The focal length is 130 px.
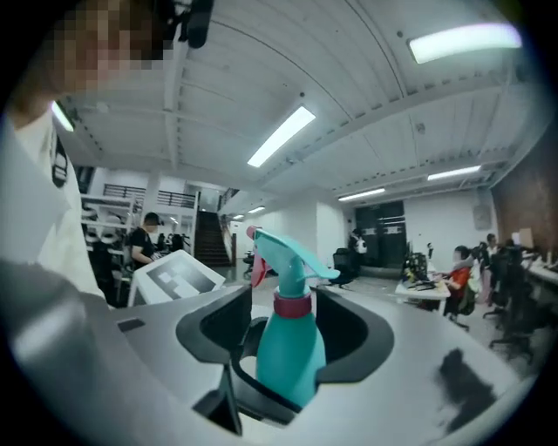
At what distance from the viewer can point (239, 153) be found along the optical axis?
2279mm

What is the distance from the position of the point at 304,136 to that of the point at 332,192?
2562mm

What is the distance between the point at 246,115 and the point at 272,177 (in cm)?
158.2

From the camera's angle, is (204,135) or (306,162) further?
(306,162)

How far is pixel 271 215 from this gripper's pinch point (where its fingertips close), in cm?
511.1

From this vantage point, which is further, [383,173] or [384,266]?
[384,266]

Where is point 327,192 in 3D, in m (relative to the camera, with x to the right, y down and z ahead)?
(1.435, -0.962, 3.977)

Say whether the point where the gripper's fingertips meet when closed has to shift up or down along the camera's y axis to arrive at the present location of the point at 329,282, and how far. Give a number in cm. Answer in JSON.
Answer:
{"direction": "down", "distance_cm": 154.7}

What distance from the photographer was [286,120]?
3.754 feet

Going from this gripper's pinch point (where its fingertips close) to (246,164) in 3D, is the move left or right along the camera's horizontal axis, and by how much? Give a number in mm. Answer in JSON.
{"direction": "left", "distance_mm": 761}

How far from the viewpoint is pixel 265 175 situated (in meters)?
3.180

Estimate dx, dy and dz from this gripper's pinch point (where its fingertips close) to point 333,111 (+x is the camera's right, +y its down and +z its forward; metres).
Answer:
(0.668, -1.497, 1.215)

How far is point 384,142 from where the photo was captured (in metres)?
1.693

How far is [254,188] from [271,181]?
2.319 ft

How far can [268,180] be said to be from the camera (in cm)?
309.4

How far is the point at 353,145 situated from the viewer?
6.367 ft

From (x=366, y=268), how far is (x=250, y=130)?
5.671m

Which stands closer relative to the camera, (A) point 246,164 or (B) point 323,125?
(B) point 323,125

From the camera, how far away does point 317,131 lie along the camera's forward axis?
1.729 meters

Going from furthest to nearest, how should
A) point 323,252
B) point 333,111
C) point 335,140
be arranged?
point 323,252, point 335,140, point 333,111

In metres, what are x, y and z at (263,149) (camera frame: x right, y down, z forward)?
(-0.242, -0.987, 1.610)

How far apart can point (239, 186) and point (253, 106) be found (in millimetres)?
2214

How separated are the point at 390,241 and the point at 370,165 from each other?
3.151 metres

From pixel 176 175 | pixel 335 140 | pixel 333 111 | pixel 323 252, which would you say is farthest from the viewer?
pixel 323 252

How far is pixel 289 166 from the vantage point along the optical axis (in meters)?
2.485

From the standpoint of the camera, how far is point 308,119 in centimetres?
111.9

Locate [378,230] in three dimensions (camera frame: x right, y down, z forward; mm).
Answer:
(3684, 267, 4353)
